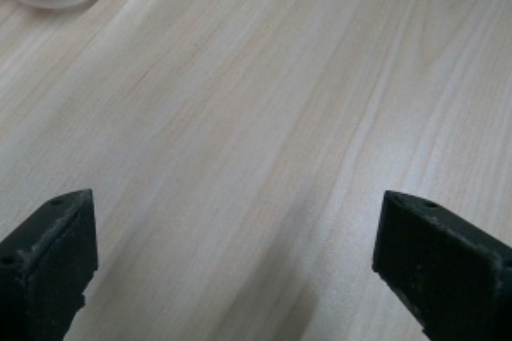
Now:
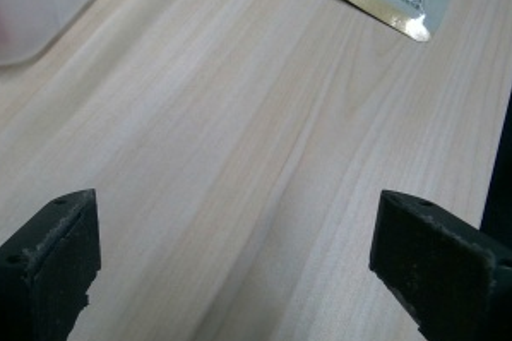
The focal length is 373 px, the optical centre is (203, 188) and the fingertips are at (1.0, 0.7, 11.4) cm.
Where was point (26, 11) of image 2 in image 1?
out of view
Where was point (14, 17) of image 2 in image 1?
out of view
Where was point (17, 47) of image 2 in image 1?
out of view
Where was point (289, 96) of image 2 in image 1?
[360, 49]
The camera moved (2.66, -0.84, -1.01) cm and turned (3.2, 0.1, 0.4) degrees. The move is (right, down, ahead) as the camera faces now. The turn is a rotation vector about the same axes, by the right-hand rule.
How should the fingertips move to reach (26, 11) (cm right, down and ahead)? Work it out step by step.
In image 1: out of view, so can't triangulate
Depth ≈ 13.3 cm
Right of the camera = (x − centre x) × depth ÷ focal length = (26 − 203) × 13.3 ÷ 373 = -6.3 cm
Down from the camera = (y − centre y) × depth ÷ focal length = (11 − 188) × 13.3 ÷ 373 = -6.3 cm
From the fingertips = (right, down, depth) − fingertips = (-6.3, -6.3, 13.3) − (1.0, 0.7, 11.4) = (-7.3, -7.0, 1.9) cm
Between the fingers? no
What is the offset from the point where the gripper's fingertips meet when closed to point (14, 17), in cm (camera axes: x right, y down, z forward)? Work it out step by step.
In image 1: out of view, so can't triangulate
Depth ≈ 13.0 cm
Right of the camera = (x − centre x) × depth ÷ focal length = (14 − 203) × 13.0 ÷ 373 = -6.6 cm
Down from the camera = (y − centre y) × depth ÷ focal length = (17 − 188) × 13.0 ÷ 373 = -6.0 cm
From the fingertips = (right, down, depth) − fingertips = (-6.6, -6.0, 13.0) − (1.0, 0.7, 11.4) = (-7.6, -6.7, 1.6) cm
Between the fingers? no
